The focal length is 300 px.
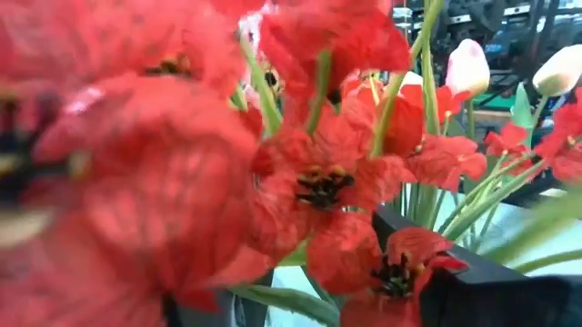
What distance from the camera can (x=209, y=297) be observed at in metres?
0.045

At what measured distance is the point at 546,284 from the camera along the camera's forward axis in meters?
0.037

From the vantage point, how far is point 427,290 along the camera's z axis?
0.211 feet

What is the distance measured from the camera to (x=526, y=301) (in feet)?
0.132

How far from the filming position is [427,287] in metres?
0.064
